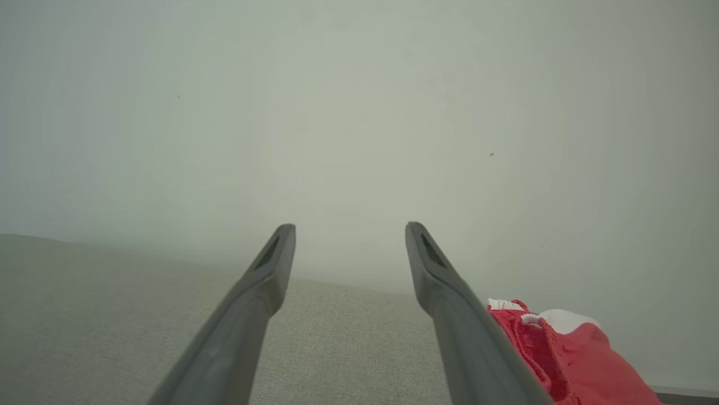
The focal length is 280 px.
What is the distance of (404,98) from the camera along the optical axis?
0.464 metres

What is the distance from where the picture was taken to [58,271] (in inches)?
14.45

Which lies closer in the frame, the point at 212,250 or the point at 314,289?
the point at 314,289

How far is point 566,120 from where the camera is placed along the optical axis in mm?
448

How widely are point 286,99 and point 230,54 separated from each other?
4.80 inches

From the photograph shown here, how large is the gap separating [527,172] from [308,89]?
41.3cm

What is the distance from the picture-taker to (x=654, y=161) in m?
0.451

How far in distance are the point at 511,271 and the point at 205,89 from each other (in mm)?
680

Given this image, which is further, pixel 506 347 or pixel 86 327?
pixel 86 327

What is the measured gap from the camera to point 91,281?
35.5cm

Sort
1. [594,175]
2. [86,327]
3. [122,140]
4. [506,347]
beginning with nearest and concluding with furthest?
1. [506,347]
2. [86,327]
3. [594,175]
4. [122,140]

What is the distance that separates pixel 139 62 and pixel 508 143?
68.7 centimetres

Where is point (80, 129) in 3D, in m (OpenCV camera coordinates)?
(-0.588, -0.199, 0.544)

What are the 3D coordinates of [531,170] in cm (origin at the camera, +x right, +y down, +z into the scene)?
(30.3, -9.5, 48.0)

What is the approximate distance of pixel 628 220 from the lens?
1.597 ft

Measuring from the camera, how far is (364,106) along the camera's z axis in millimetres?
474

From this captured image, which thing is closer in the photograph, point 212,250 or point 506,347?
point 506,347

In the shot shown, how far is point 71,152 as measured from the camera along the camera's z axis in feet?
1.849

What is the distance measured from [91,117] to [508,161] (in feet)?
2.690

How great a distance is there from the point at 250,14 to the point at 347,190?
337 mm

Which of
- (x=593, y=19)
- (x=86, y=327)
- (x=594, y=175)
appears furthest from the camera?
(x=594, y=175)

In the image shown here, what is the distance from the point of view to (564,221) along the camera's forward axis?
50.1cm

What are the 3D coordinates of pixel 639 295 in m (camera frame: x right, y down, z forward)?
(0.567, 0.145, 0.531)
